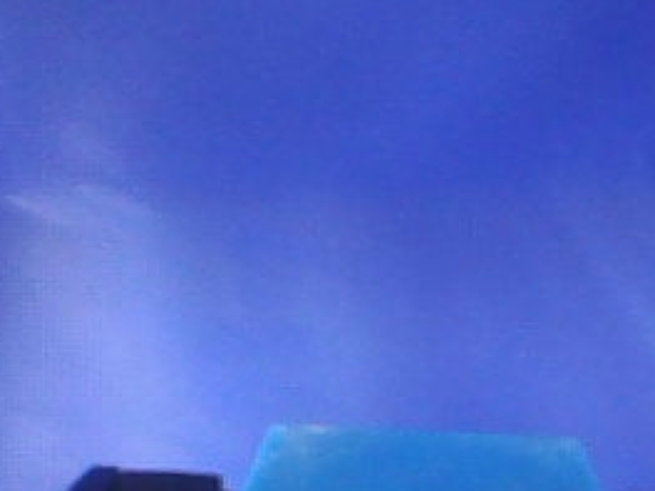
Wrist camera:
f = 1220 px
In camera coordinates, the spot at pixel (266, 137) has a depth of 50 cm.
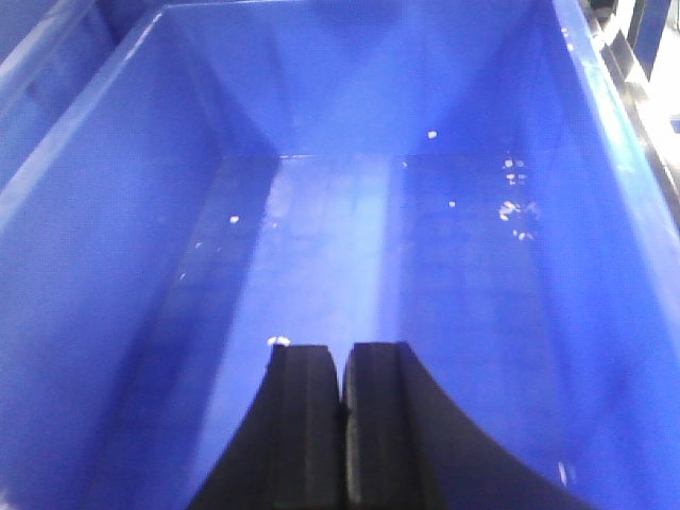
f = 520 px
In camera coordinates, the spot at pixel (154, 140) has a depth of 45 cm.
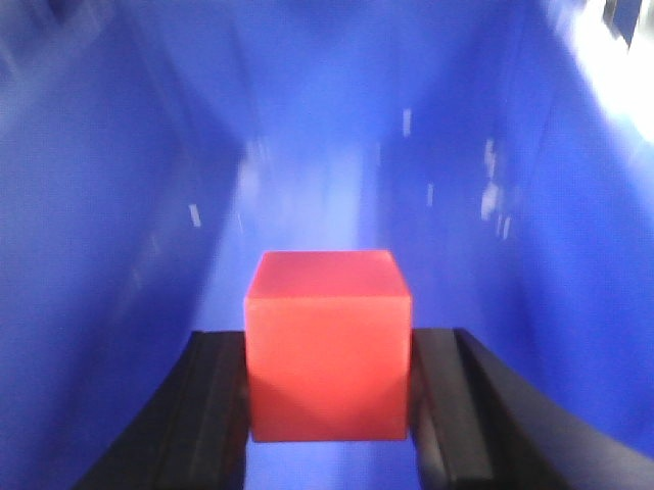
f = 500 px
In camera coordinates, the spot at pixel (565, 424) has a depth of 8 cm.
